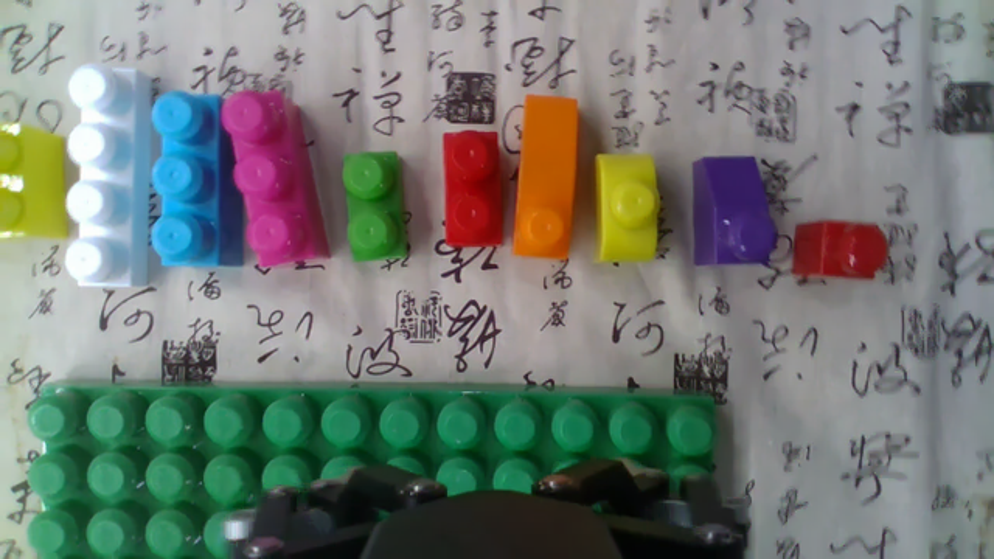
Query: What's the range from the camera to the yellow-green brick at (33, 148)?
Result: roughly 38.0 cm
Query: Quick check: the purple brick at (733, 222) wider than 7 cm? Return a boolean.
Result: false
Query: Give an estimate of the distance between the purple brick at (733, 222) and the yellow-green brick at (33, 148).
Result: roughly 37.8 cm
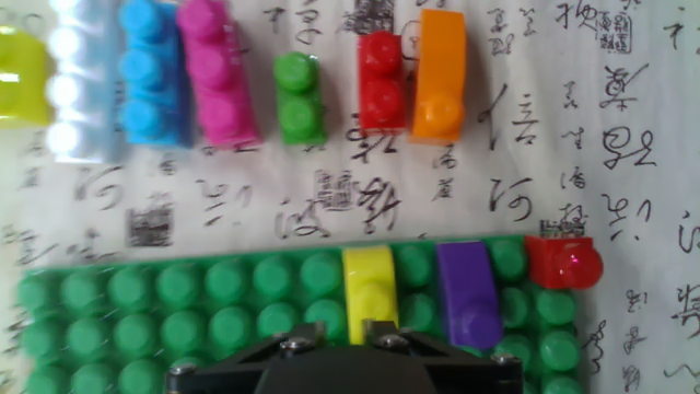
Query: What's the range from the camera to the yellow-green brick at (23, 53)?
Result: roughly 33.3 cm
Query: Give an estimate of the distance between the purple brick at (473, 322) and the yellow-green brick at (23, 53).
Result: roughly 34.3 cm
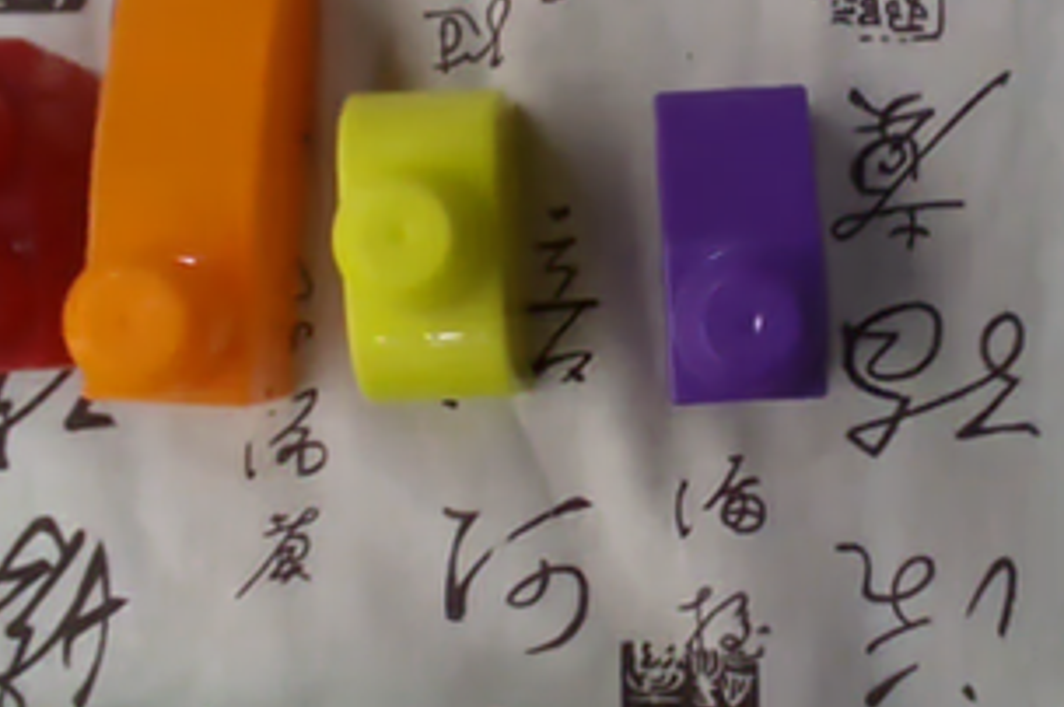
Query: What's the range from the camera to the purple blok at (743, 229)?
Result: roughly 30.0 cm
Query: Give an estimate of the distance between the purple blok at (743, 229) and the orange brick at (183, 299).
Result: roughly 10.3 cm
